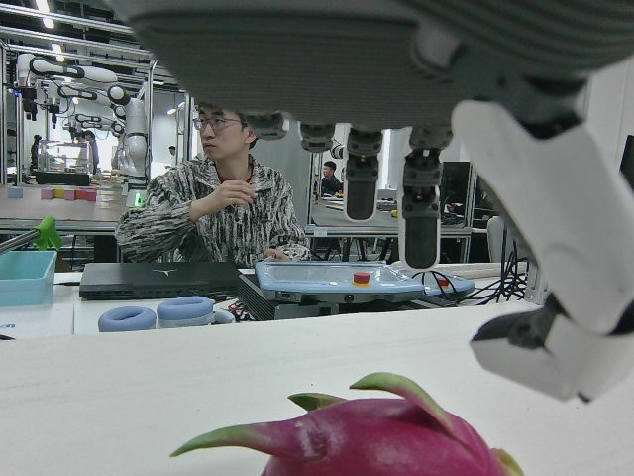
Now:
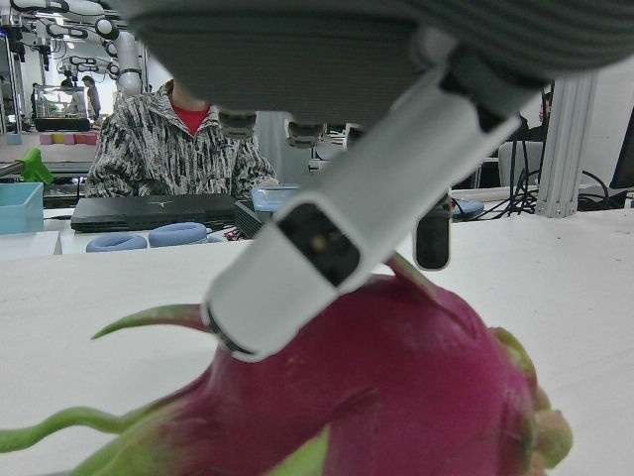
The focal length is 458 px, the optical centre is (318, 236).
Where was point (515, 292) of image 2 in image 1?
[509, 387]
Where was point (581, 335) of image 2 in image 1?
[570, 436]
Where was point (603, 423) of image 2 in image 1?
out of view
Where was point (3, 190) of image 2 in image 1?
[18, 258]
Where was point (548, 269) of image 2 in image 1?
hidden
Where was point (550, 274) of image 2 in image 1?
hidden
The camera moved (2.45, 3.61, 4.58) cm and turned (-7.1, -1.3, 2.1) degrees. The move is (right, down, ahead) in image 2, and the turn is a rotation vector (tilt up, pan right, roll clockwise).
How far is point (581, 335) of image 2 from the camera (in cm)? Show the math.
In image 1: (570, 436)
Lens distortion: small
With the camera's turn undone = (570, 436) rotated by (7.1, 1.3, -2.1) degrees = (578, 365)
Shift in y = 365 - 335 = 30 px
Pixels from centre = 365 - 236 = 129 px
Depth = (focal length · move down - pixels from centre · move ahead) / shift = (458 · 3.61 - 129 · 4.58) / 30 = (1653.38 - 590.82) / 30 = 1062.56 / 30 = 35.4 cm
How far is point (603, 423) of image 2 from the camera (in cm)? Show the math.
In image 1: out of view, so can't triangulate
Estimated depth ≈ 25.2 cm
